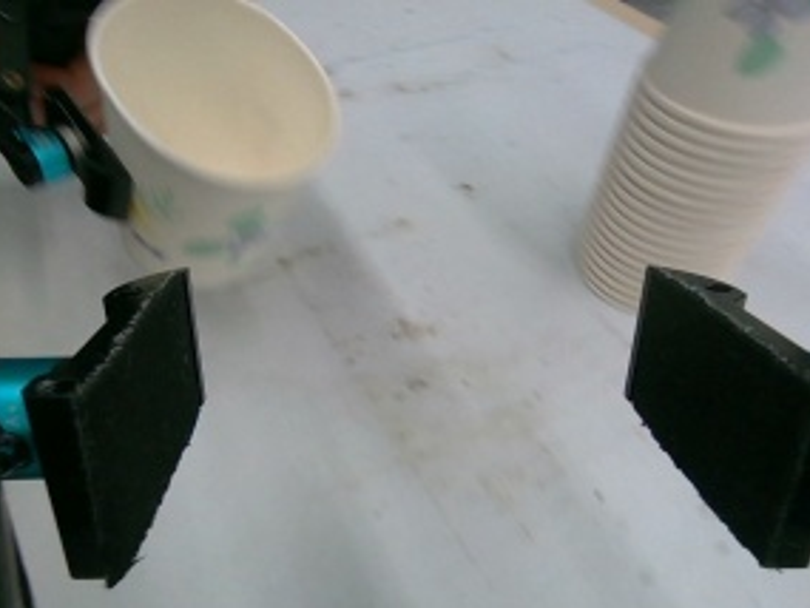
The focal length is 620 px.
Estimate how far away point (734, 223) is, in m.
0.25
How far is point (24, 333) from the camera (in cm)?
27.8
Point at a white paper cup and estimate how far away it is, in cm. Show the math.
Position in the image: (217, 92)
Edges: (117, 152), (337, 108)
Apparent span = sqrt((337 - 117)**2 + (152 - 108)**2) = 224 px
Physical span ~ 8.3 cm
Distance from the camera = focal length * physical span / apparent span = 620 * 8.3 / 224 = 23.0 cm
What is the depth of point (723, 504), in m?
0.09
